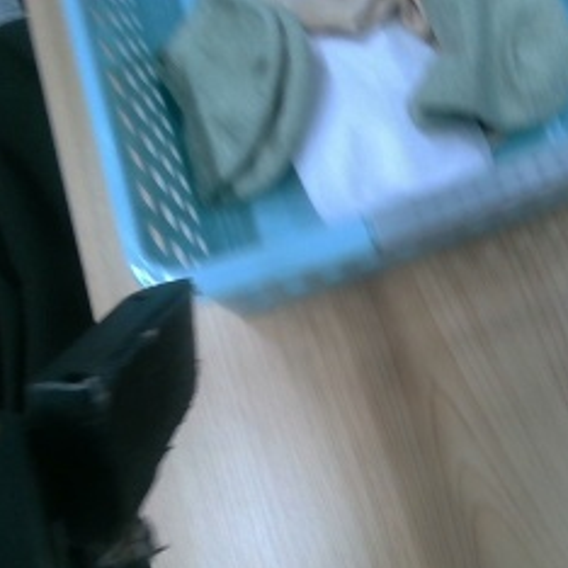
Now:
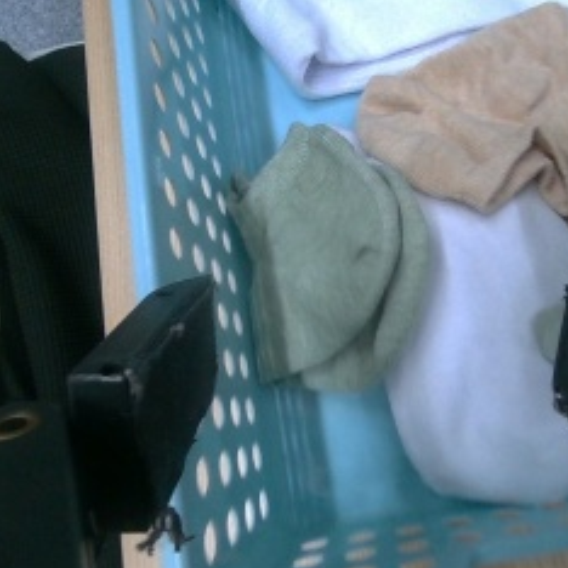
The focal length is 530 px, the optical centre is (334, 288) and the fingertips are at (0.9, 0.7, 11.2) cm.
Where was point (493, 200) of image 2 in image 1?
[363, 26]
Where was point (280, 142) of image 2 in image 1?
[188, 8]
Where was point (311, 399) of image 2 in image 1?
[245, 210]
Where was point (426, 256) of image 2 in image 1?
[310, 64]
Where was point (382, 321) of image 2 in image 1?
[281, 112]
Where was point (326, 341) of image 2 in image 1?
[242, 140]
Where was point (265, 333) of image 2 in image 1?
[198, 160]
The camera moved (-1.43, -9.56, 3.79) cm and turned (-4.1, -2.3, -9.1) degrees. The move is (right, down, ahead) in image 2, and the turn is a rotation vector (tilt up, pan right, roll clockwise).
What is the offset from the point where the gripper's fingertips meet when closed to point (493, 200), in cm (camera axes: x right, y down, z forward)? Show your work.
Same point in image 1: (363, 26)
Lens distortion: small
Without the rotation = (363, 26) rotated by (4.1, 2.3, 9.1) degrees = (432, -14)
Shift in y = -14 - 200 = -214 px
Pixels from centre = -14 - 288 = -302 px
Depth = (focal length · move down - pixels from centre · move ahead) / shift = (530 · (-9.56) - (-302) · 3.79) / (-214) = (-5066.8 - (-1144.58)) / (-214) = -3922.22 / (-214) = 18.3 cm
Right of the camera = (x - centre x) · depth / focal length = (493 - 334) · 18.3 / 530 = 5.5 cm
Down from the camera = (y - centre y) · depth / focal length = (200 - 288) · 18.3 / 530 = -3.0 cm
Offset = (right, down, depth) - fingertips = (5.5, -3.0, 18.3) - (0.9, 0.7, 11.2) = (4.6, -3.7, 7.1) cm
Would the fingertips close on that exact spot? no
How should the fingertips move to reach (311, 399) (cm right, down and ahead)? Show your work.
Same point in image 1: (245, 210)
Lens distortion: small
Without the rotation = (245, 210) rotated by (4.1, 2.3, 9.1) degrees = (282, 160)
Shift in y = 160 - 399 = -239 px
Pixels from centre = 160 - 288 = -128 px
Depth = (focal length · move down - pixels from centre · move ahead) / shift = (530 · (-9.56) - (-128) · 3.79) / (-239) = (-5066.8 - (-485.12)) / (-239) = -4581.68 / (-239) = 19.2 cm
Right of the camera = (x - centre x) · depth / focal length = (311 - 334) · 19.2 / 530 = -0.8 cm
Down from the camera = (y - centre y) · depth / focal length = (399 - 288) · 19.2 / 530 = 4.0 cm
Offset = (right, down, depth) - fingertips = (-0.8, 4.0, 19.2) - (0.9, 0.7, 11.2) = (-1.7, 3.3, 8.0) cm
Would the fingertips close on that exact spot? no
